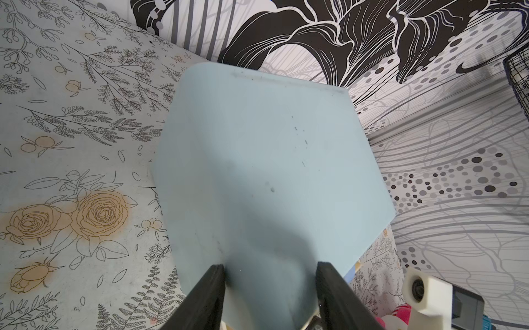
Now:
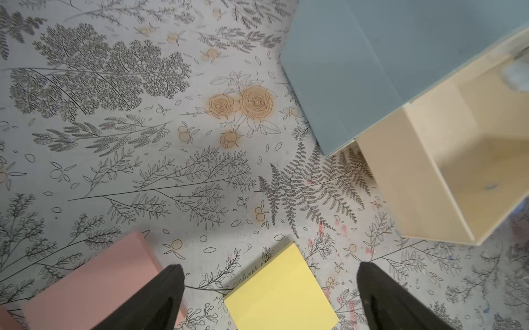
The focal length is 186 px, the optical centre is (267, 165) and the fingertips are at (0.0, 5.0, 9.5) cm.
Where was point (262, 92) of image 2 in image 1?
[116, 199]
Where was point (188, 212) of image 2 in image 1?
out of view
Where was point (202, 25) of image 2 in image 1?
[39, 100]
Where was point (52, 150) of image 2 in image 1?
out of view
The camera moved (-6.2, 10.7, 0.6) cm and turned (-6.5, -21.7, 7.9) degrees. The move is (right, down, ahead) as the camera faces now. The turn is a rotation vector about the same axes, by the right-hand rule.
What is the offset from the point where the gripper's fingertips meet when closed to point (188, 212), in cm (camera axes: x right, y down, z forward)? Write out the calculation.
Match in image 1: out of view, so can't triangulate
Depth by eye ≈ 17.4 cm
Right of the camera ≈ -7.4 cm
Down from the camera ≈ 4.1 cm
From the fingertips = (right, down, depth) - fingertips = (-7.4, 4.1, 17.4) - (0.0, 5.0, 9.5) = (-7.4, -0.9, 7.9) cm
Is that point where the fingertips would close? no
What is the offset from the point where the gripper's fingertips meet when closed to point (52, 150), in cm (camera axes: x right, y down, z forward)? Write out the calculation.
Match in image 1: out of view, so can't triangulate
Depth by eye ≈ 16.3 cm
Right of the camera = (x - centre x) * depth / focal length = (52 - 267) * 16.3 / 186 = -18.8 cm
Down from the camera = (y - centre y) * depth / focal length = (150 - 165) * 16.3 / 186 = -1.3 cm
From the fingertips = (right, down, depth) - fingertips = (-18.8, -1.3, 16.3) - (0.0, 5.0, 9.5) = (-18.8, -6.3, 6.8) cm
Is that point where the fingertips would close? no
